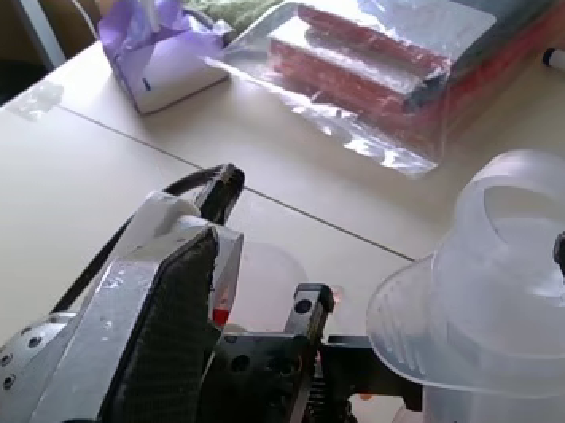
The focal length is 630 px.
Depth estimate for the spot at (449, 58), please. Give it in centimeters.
42.6
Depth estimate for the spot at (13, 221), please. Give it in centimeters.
50.0
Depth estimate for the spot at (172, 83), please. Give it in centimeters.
55.6
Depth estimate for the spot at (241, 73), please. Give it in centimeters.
52.3
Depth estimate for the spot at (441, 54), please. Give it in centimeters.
43.0
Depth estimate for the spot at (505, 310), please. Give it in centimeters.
13.1
